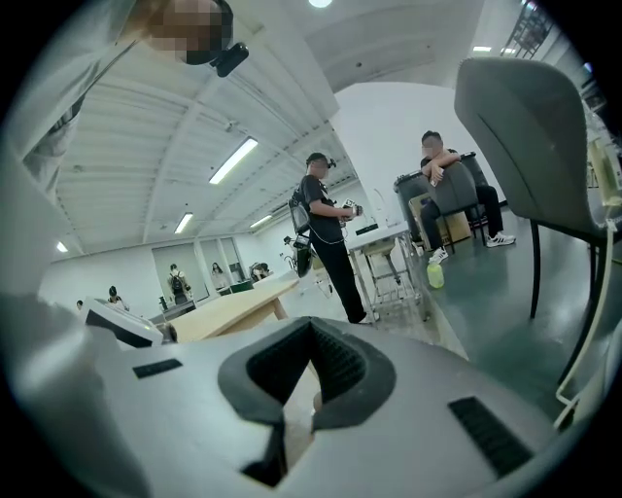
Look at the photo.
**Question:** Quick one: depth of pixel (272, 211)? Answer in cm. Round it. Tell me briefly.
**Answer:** In camera coordinates, pixel (272, 211) has a depth of 480 centimeters.

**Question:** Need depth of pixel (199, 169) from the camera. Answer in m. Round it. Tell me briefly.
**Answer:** The camera sees pixel (199, 169) at a depth of 2.12 meters.

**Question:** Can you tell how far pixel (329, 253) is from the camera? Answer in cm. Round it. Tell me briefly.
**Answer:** Pixel (329, 253) appears at a camera distance of 121 centimeters.

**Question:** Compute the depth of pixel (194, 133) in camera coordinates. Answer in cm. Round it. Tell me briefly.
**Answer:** The distance from the camera to pixel (194, 133) is 140 centimeters.

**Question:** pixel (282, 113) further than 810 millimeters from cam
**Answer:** yes

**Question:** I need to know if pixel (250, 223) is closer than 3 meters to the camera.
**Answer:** no

